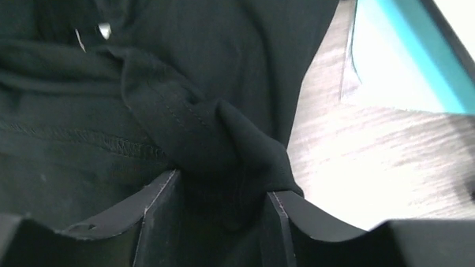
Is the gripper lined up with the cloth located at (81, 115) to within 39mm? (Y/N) N
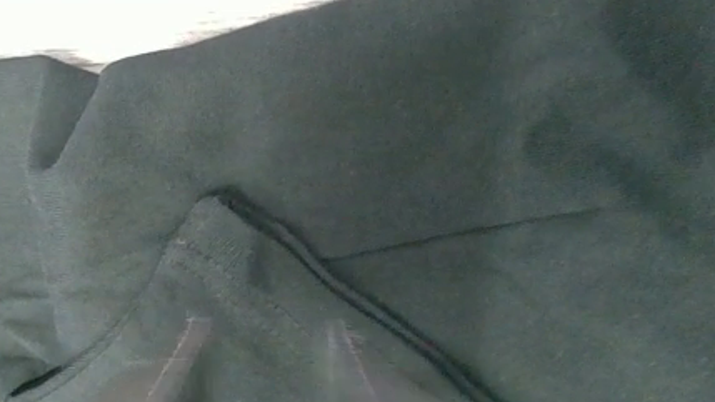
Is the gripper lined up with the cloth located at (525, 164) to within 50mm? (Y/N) N
